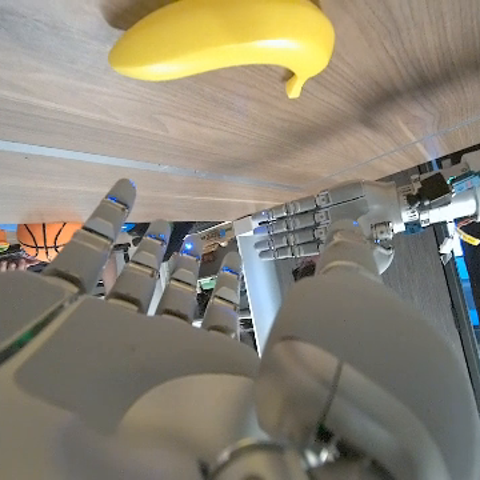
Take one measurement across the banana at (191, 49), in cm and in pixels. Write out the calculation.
Physical size ≈ 14.3 cm
Opposite edges: (112, 49), (334, 49)
Apparent size = 334 − 112 = 222 px
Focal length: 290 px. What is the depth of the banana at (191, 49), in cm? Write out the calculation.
Distance = focal length × physical size ÷ apparent size = 290 × 14.3 ÷ 222 = 18.7 cm
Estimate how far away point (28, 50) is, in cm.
18.3
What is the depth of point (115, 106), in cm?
25.5
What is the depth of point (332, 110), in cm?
35.2
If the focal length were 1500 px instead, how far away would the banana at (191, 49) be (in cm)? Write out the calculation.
Distance = focal length × physical size ÷ apparent size = 1500 × 14.3 ÷ 222 = 96.6 cm
